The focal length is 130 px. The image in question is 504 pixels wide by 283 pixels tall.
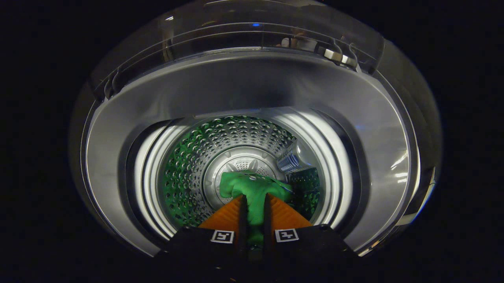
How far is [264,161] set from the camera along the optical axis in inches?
9.35

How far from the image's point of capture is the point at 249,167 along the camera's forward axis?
0.23m

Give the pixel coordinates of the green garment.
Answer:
[252,191]

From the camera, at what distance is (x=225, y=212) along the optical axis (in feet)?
0.33

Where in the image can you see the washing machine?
(244, 86)

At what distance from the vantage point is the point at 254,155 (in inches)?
9.36

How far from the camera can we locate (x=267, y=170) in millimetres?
235
